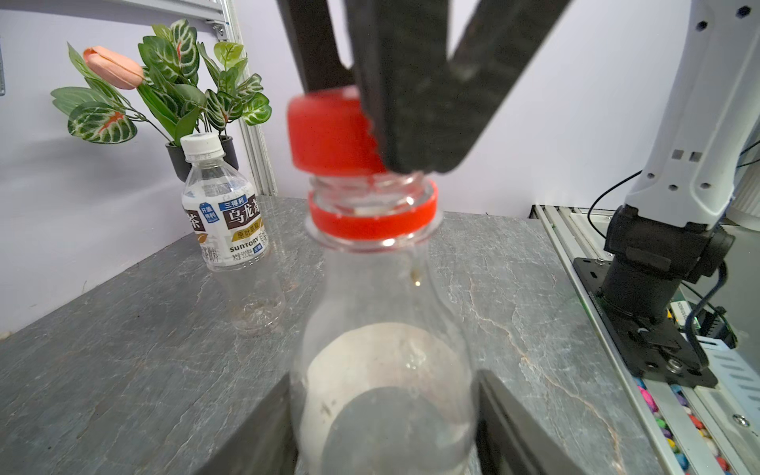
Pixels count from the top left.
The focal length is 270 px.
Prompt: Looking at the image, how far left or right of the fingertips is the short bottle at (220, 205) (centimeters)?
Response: left 15.2 centimeters

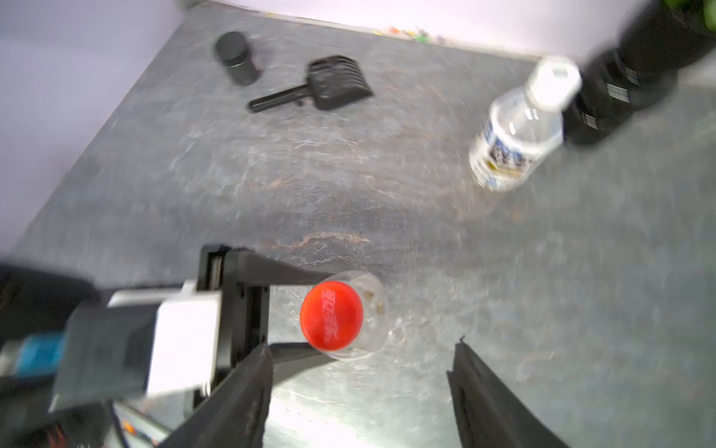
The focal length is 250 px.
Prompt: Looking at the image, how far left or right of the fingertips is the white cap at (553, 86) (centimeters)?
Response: right 14.5 centimeters

